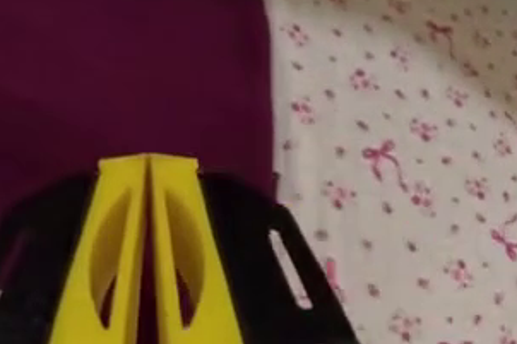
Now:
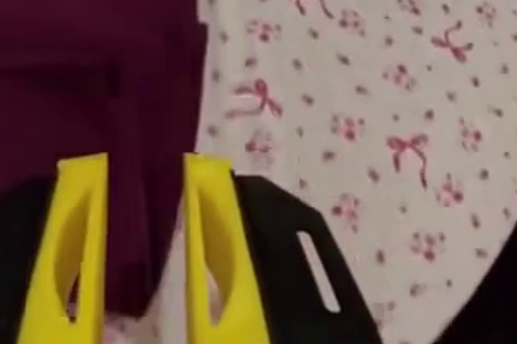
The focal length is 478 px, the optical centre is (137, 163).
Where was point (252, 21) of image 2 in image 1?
[328, 181]
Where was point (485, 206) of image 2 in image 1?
out of view
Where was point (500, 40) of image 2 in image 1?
out of view
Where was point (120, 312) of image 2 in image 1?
out of view
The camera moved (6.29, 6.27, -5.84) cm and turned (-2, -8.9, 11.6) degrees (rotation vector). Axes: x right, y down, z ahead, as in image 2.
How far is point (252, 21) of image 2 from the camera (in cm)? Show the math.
Match in image 1: (328, 181)
Lens distortion: too large to triangulate
Estimated depth ≈ 27.7 cm
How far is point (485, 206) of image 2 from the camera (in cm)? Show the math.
Match in image 1: out of view, so can't triangulate
Estimated depth ≈ 22.0 cm
